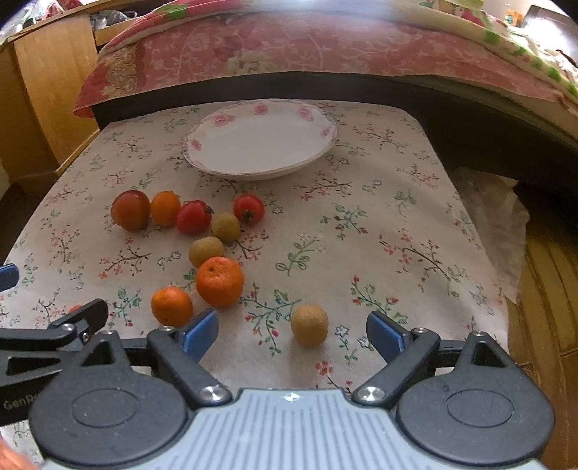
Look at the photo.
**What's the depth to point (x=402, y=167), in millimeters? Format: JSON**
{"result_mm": 291}

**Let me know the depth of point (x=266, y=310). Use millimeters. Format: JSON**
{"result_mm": 197}

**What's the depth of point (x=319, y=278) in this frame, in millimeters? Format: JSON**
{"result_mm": 212}

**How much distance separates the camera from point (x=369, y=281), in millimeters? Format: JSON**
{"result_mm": 207}

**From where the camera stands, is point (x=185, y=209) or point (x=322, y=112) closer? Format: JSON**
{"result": "point (x=185, y=209)"}

